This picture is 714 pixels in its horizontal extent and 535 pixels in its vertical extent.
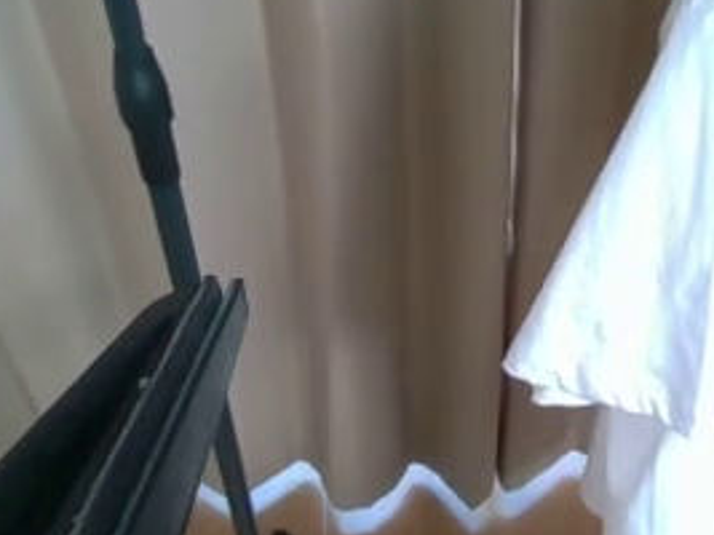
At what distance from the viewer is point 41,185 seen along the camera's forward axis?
3.233 ft

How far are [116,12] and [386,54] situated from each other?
0.385 m

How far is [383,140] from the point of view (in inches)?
38.01

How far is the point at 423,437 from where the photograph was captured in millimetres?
1269

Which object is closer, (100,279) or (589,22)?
(589,22)

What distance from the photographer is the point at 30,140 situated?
949 mm

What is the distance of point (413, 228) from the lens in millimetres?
1051

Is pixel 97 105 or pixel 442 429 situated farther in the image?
pixel 442 429

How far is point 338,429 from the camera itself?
1185 mm

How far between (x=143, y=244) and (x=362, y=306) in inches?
10.18

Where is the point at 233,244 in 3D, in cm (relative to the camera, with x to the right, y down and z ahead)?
(-13.5, -2.5, 103.2)

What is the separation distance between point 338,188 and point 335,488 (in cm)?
50.0

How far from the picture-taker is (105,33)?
0.871 metres

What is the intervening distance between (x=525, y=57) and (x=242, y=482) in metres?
0.511

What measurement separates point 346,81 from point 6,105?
328mm

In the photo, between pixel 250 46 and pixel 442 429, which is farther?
pixel 442 429

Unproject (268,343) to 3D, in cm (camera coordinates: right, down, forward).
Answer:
(-10.7, 9.8, 113.8)

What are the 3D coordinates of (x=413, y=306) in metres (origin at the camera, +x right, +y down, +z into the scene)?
(0.075, 0.050, 1.123)

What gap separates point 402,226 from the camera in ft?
3.430

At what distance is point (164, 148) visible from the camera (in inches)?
24.38

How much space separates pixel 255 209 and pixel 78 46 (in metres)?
0.239
